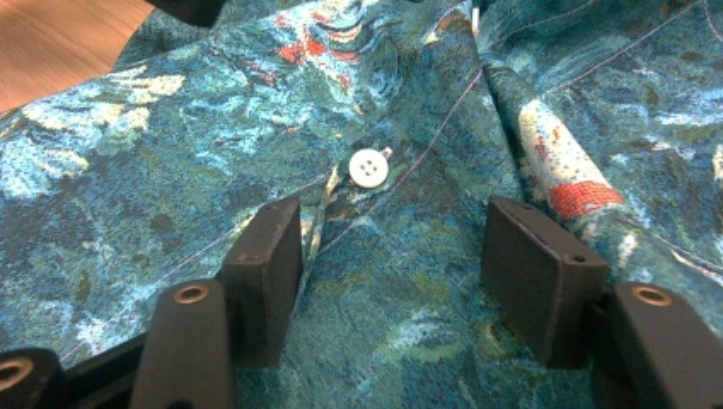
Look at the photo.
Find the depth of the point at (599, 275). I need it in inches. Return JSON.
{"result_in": 2.7}
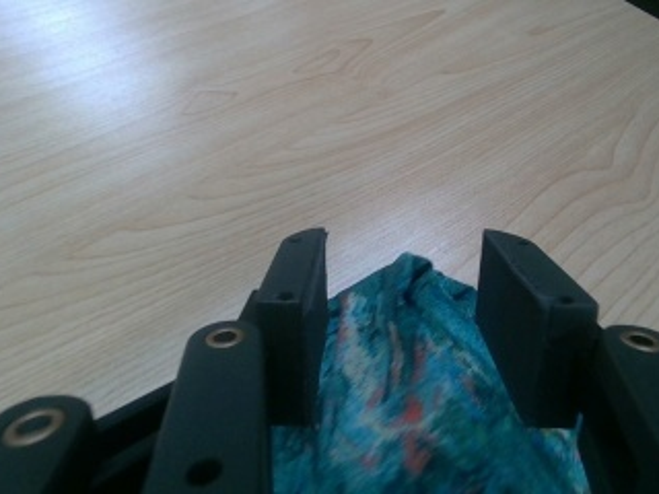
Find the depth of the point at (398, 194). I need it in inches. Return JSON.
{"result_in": 8.4}
